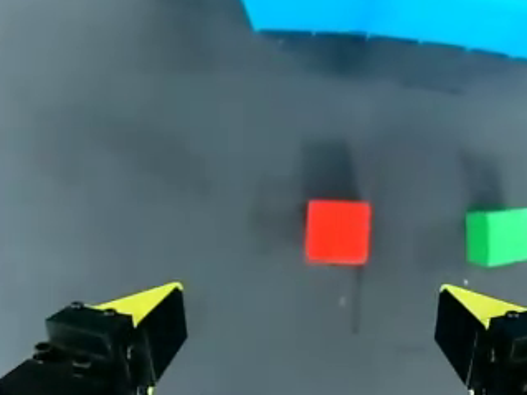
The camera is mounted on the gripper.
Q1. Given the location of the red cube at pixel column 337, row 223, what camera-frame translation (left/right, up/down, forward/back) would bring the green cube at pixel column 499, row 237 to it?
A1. Left: 3.5 inches, up: 0.4 inches, forward: 0.0 inches.

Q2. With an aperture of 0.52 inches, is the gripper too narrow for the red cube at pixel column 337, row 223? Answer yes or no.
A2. Yes.

